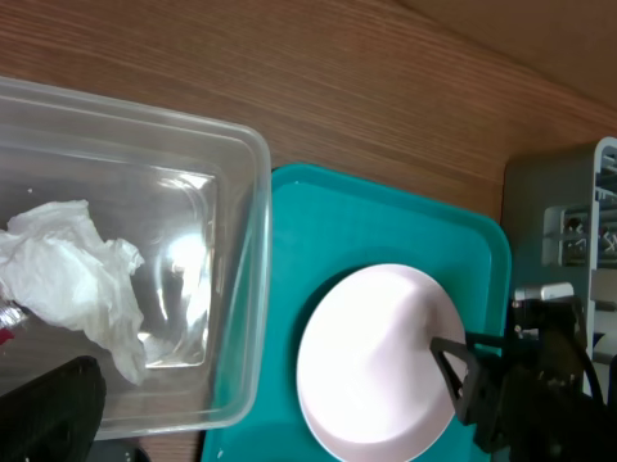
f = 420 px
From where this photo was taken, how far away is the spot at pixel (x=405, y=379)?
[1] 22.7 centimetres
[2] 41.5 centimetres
2

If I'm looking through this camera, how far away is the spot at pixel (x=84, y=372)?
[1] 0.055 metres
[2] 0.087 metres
2

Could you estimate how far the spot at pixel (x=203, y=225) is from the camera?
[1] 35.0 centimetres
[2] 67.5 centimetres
1

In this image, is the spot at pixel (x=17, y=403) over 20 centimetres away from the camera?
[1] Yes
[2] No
2

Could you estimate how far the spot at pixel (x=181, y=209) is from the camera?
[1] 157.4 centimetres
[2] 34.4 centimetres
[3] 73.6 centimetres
2

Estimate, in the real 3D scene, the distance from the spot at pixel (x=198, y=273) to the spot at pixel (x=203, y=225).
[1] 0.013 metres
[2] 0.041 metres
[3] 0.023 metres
2

